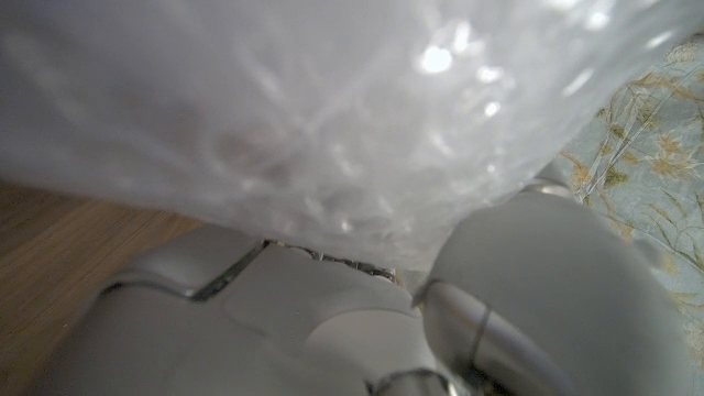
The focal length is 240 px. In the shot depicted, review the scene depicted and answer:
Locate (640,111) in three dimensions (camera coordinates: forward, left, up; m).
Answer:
(0.511, -0.594, 0.183)

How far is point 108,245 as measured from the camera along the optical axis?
287mm

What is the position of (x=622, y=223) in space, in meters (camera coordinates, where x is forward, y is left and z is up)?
(0.459, -0.499, -0.030)

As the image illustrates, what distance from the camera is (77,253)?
0.26 m

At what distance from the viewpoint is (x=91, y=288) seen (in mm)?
304

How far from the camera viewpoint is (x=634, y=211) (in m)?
0.47

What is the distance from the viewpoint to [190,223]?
37.8 cm

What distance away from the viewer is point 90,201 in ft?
0.79

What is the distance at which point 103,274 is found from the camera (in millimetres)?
306

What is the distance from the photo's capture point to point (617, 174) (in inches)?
18.98

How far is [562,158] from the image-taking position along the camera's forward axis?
0.48m

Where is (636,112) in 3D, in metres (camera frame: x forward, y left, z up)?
(0.510, -0.584, 0.181)
